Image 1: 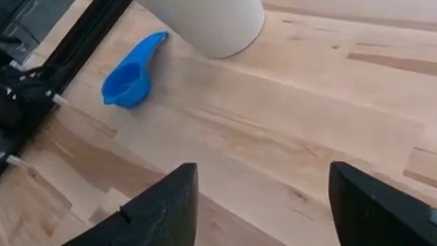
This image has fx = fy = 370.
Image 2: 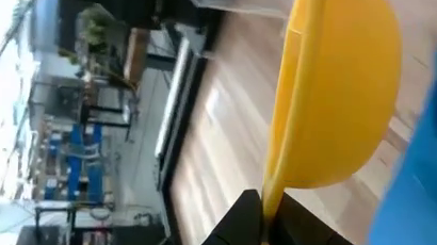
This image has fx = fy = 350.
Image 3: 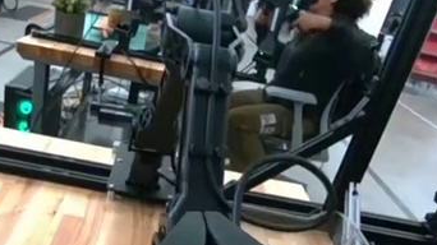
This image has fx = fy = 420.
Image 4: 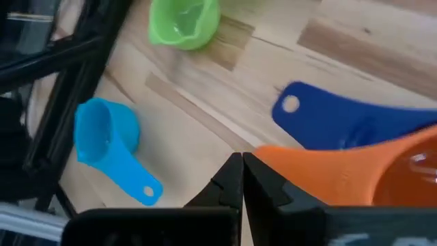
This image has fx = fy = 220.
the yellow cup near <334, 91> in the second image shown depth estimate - 87 mm.
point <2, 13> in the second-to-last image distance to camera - 5543 mm.
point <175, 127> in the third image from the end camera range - 700 mm.
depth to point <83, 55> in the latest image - 278 mm.
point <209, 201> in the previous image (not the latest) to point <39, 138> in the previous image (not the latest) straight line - 609 mm.
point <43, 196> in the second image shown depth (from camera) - 4671 mm.
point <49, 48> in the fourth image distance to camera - 254 mm.
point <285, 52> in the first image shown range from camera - 394 mm.
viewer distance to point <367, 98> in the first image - 319 mm.
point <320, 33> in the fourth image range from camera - 167 mm.
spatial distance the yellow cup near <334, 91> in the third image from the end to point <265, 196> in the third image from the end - 32 mm.
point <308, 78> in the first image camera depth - 363 mm.
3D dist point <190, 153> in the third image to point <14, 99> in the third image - 2081 mm.
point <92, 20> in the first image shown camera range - 621 mm.
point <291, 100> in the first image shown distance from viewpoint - 360 mm.
